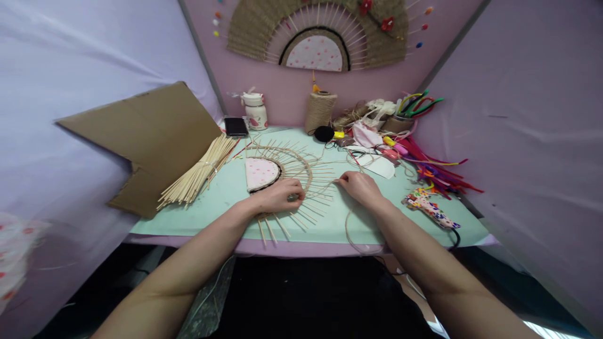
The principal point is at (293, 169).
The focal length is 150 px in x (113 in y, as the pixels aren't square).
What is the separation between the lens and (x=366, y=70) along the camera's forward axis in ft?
1.68

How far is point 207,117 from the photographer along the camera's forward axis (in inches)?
18.87

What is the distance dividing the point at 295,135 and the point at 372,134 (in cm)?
29.3

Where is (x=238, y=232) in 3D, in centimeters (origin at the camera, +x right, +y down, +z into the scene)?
(-10.5, 15.9, 28.2)

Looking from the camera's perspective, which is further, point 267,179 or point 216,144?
point 216,144

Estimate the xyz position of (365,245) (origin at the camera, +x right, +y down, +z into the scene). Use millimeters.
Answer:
(150, 213, 312)

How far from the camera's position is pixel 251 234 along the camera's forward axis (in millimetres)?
314

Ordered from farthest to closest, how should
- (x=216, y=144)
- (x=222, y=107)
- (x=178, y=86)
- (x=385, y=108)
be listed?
(x=222, y=107) → (x=385, y=108) → (x=216, y=144) → (x=178, y=86)

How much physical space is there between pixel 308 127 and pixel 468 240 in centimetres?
63.5

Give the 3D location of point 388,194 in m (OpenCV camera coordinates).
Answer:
(0.261, 0.094, 0.410)

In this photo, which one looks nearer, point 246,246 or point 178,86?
point 246,246

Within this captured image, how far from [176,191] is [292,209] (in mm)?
267

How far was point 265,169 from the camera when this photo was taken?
0.43 m

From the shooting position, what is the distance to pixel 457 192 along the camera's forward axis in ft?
1.31

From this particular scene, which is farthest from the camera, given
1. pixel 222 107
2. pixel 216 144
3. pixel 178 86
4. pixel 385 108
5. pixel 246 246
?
pixel 222 107

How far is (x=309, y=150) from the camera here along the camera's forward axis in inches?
21.17

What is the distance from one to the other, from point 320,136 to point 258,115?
1.264 feet

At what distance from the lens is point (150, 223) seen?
0.32 metres

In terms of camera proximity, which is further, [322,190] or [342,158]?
[342,158]

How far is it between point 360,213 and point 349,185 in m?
0.09

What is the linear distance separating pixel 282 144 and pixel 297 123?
197 millimetres

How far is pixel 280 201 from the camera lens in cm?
30.6

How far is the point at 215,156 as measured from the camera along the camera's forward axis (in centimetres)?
45.6
